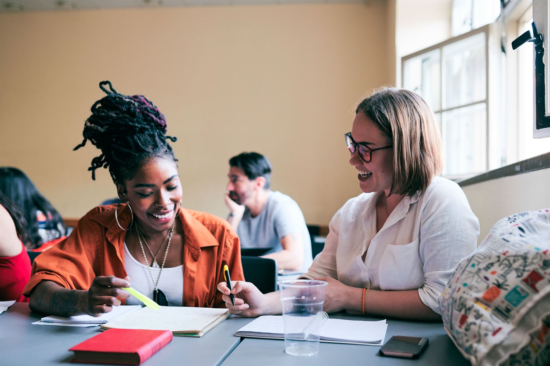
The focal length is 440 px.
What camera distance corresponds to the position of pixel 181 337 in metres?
1.11

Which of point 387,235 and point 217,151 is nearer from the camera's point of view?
point 387,235

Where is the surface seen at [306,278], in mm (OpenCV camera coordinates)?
(114, 344, 1594)

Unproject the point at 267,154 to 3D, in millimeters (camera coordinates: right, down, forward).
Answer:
(-86, -313, 4770)

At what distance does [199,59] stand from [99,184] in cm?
178

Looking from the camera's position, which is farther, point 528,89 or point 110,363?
point 528,89

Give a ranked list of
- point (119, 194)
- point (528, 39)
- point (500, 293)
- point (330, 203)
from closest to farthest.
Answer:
point (500, 293)
point (528, 39)
point (119, 194)
point (330, 203)

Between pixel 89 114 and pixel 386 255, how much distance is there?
14.8 feet

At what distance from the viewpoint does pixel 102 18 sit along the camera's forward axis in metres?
4.98

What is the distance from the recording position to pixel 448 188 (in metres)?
1.38

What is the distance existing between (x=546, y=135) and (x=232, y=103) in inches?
149

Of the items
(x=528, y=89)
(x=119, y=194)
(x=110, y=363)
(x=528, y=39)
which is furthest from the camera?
(x=528, y=89)

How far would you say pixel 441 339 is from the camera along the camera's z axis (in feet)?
3.57

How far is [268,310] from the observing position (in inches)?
53.1

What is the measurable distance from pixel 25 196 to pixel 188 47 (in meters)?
2.53

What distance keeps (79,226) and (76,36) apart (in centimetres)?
414

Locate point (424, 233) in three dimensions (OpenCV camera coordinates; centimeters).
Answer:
(45, 15, 134)

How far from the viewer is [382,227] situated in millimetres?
1471

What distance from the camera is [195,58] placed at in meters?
4.87

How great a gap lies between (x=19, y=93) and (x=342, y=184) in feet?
12.6

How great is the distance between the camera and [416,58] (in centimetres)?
355

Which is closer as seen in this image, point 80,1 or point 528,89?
point 528,89

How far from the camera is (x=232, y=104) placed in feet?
15.8
